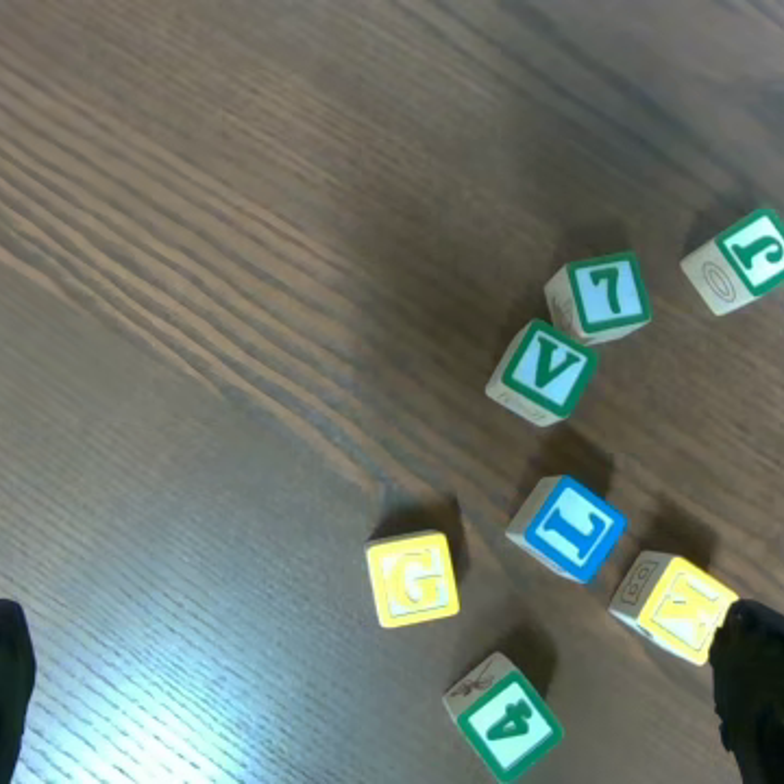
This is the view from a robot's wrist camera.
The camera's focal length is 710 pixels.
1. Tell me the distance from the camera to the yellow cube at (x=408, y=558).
As far as I can tell, the yellow cube at (x=408, y=558) is 263 mm from the camera.
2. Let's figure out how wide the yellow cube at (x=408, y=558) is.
To fit around the yellow cube at (x=408, y=558), the fingers should spread 30 mm.
